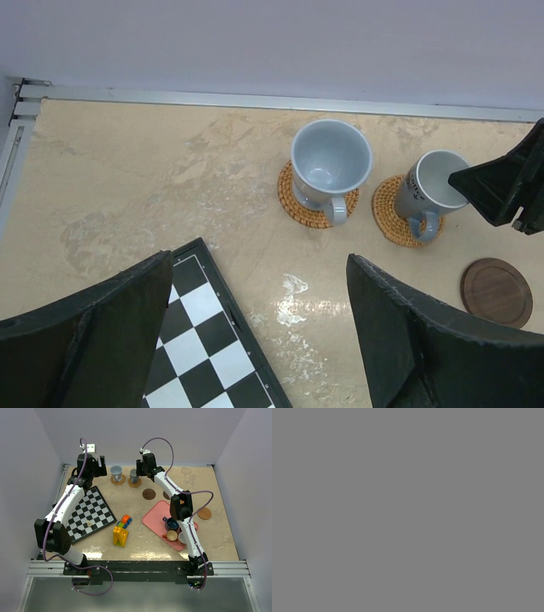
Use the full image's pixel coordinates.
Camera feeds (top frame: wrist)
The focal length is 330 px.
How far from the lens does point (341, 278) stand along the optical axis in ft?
1.330

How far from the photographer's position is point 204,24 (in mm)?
391

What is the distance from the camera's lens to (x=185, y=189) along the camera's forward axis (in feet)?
1.406

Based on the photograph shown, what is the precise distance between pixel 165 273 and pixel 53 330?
6.9 centimetres

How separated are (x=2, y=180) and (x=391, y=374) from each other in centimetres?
52.9

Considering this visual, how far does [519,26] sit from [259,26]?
1.016ft

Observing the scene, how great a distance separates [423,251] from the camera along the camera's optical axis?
42.3cm

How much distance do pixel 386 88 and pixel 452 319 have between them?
1.561 ft

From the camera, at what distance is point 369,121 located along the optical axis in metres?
0.483

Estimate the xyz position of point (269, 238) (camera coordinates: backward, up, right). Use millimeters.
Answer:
(-415, -40, -9)

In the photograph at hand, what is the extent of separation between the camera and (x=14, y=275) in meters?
0.379

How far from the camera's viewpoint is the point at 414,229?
1.261 feet

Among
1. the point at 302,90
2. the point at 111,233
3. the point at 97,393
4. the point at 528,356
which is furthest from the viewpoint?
the point at 302,90

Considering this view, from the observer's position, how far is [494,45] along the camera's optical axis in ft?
1.367

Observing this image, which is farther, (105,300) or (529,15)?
(529,15)

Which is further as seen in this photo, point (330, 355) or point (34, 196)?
point (34, 196)

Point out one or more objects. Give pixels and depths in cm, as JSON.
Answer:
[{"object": "dark brown coaster", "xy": [497, 293], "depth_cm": 40.6}]

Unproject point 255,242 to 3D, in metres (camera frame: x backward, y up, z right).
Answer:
(-0.413, -0.044, -0.027)
